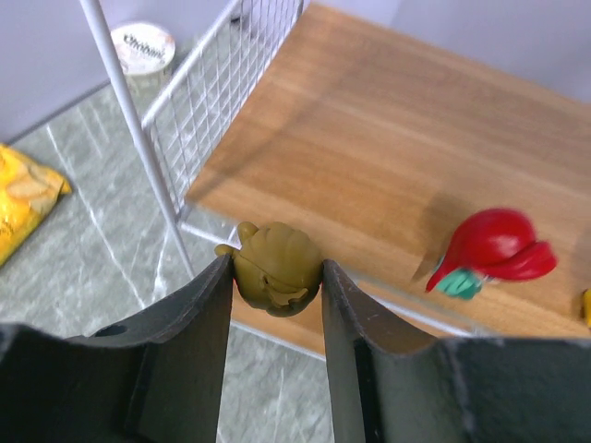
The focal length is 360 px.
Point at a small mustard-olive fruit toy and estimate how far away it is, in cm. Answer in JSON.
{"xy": [278, 262], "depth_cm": 13.5}
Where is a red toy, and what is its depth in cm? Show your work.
Position in the image: (495, 245)
Opposite edges: (484, 210), (491, 277)
Apparent size = sqrt((491 - 484)^2 + (277 - 210)^2) = 67 px
True size: about 3.0 cm
Distance = focal length * true size / apparent size = 360 * 3.0 / 67 = 16.1 cm
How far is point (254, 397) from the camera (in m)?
0.38
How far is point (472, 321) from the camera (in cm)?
18.1
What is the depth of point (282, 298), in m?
0.14
